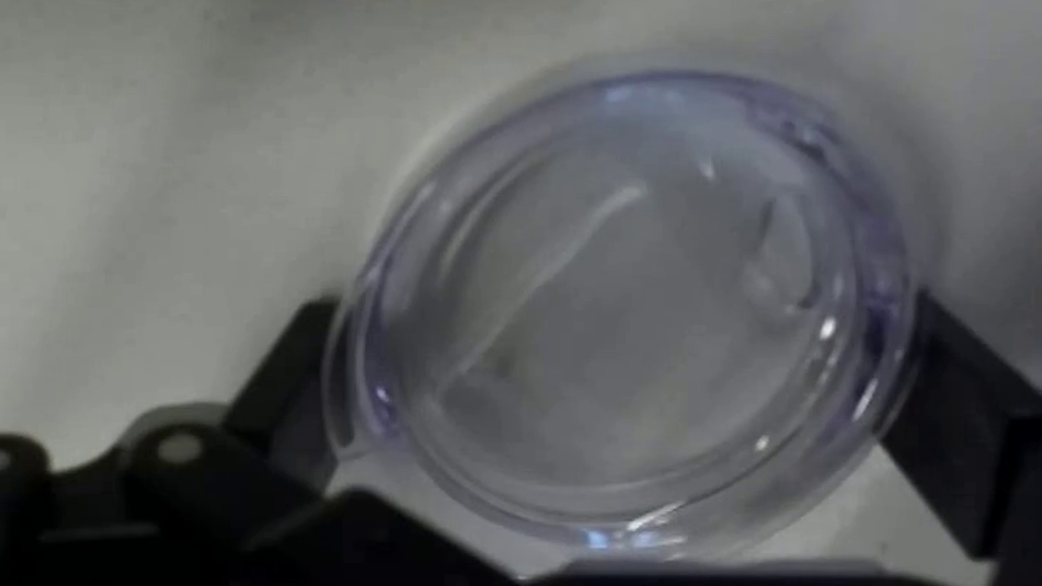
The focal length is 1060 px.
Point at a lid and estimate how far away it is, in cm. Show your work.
Position in the image: (628, 326)
Opposite edges: (390, 221), (898, 390)
Apparent size = sqrt((898 - 390)**2 + (390 - 221)**2) = 535 px
Real size ~ 7.5 cm
Distance from the camera = focal length * real size / apparent size = 1060 * 7.5 / 535 = 14.9 cm
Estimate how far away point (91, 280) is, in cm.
15.0
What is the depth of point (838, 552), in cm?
18.0
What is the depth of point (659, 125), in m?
0.145
